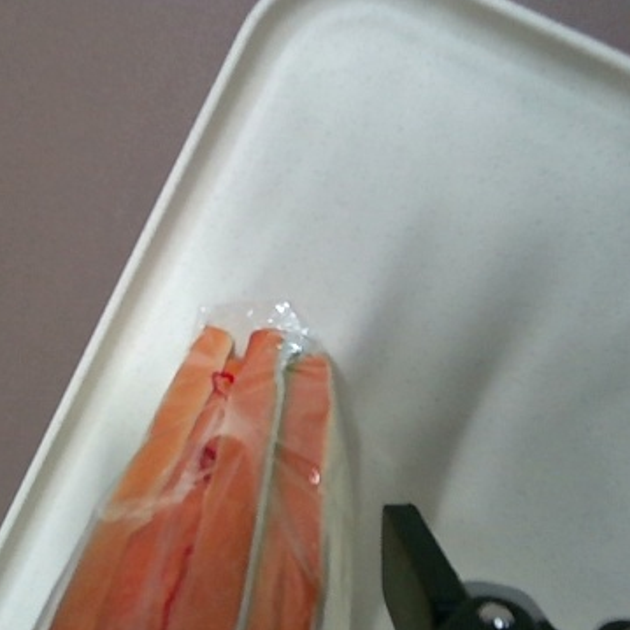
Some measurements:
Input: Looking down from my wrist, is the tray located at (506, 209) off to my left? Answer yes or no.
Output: No.
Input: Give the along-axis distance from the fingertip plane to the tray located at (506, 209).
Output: 0.032 metres.
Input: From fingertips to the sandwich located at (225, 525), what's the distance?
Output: 0.023 metres.
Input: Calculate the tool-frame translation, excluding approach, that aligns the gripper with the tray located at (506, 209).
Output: 0.082 metres right, 0.068 metres up.
